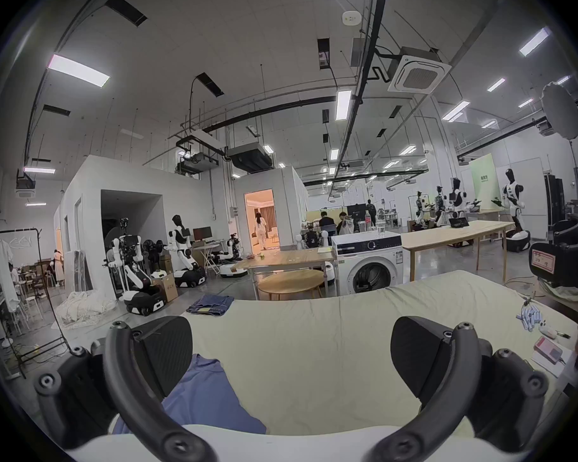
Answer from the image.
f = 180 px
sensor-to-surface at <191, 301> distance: 2.54m
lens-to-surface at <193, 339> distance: 0.70m
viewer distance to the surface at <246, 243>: 6.78m
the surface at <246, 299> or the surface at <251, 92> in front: the surface at <246, 299>
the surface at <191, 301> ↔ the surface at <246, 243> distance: 4.30m
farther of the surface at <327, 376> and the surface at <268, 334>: the surface at <268, 334>
